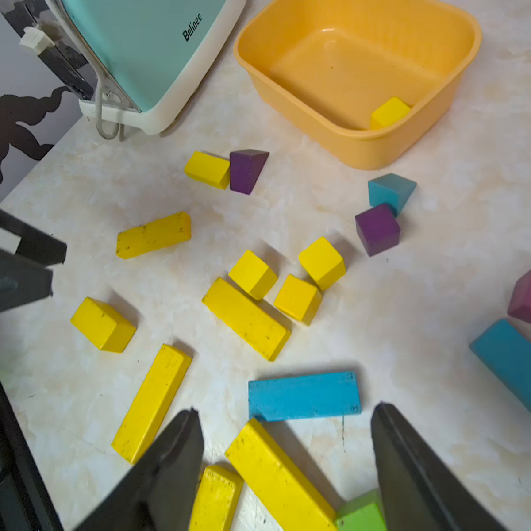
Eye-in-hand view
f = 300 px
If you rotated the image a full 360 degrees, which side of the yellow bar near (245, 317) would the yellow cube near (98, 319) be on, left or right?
left

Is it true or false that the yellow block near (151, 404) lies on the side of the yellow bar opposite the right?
true

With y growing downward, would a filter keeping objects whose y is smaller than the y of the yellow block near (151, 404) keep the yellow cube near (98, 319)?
yes

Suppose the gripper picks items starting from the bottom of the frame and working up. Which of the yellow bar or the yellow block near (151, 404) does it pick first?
the yellow block

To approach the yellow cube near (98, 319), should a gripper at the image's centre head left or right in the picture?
left

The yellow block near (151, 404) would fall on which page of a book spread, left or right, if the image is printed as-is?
left

